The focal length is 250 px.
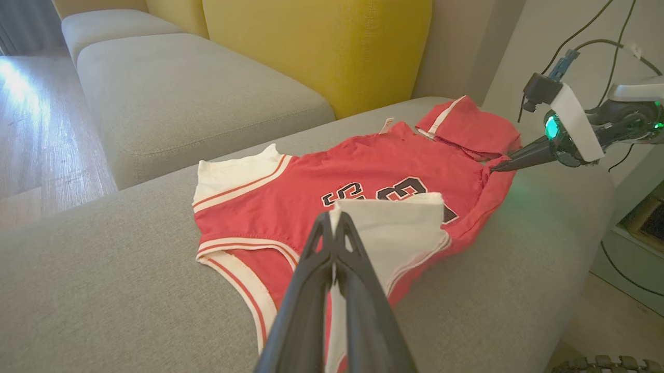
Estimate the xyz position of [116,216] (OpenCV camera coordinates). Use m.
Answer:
(-0.280, 0.025, 0.322)

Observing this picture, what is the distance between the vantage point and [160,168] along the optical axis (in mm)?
506

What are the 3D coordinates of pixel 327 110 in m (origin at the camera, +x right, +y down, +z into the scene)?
(-0.014, -0.261, 0.760)

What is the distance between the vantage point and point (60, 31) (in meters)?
2.225

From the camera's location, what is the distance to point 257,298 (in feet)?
0.791

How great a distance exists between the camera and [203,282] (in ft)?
0.830

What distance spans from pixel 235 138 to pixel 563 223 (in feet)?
2.108

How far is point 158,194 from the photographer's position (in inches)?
13.97

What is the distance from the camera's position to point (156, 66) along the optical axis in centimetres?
78.5

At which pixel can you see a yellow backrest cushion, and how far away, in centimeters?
[322,46], 74.8 centimeters

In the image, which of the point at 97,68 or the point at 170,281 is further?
the point at 97,68

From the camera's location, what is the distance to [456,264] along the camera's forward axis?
29.7 cm

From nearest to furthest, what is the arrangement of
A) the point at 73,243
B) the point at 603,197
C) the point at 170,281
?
the point at 170,281
the point at 73,243
the point at 603,197

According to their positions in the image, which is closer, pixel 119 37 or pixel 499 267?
pixel 499 267

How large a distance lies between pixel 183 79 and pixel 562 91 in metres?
0.835

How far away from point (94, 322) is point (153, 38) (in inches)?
52.56

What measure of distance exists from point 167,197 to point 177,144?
0.739 ft

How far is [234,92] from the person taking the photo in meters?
0.665
